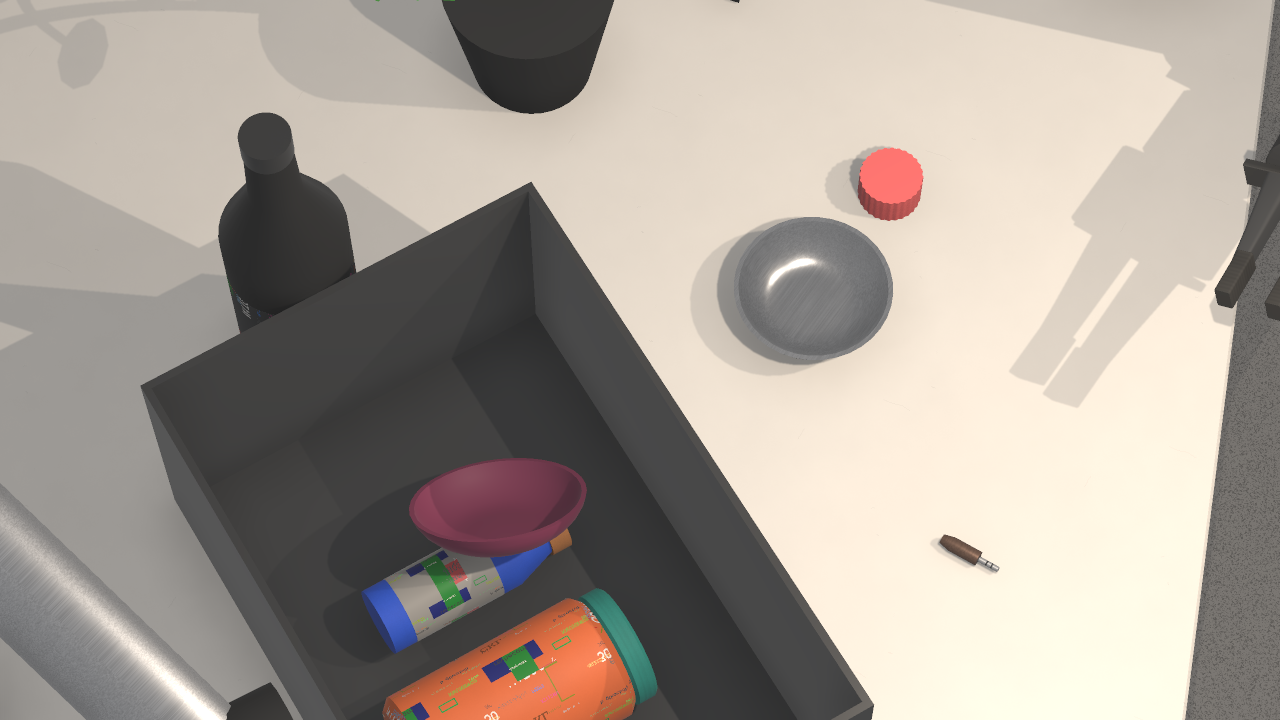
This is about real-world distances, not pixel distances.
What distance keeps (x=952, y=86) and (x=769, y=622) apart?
1.419ft

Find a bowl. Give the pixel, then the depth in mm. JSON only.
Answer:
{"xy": [498, 506], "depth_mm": 2197}

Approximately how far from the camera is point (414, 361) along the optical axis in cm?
224.7

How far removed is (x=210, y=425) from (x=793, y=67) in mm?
471

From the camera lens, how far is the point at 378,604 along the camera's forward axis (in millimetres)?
2159

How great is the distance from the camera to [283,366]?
215.2 centimetres

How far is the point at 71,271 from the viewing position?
90.68 inches

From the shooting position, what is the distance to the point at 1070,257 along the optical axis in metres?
2.307

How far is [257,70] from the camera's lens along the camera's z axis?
93.11 inches

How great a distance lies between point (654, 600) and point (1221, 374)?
38.8 cm

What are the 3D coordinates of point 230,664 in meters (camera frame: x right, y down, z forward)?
(-0.248, 0.185, 2.191)

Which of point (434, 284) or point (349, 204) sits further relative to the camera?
point (349, 204)

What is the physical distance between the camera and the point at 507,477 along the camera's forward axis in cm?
220.6

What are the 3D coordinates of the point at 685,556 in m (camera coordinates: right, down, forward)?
(0.028, 0.121, 2.218)

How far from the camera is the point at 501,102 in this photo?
234.5 centimetres

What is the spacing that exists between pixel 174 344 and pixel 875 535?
458 millimetres
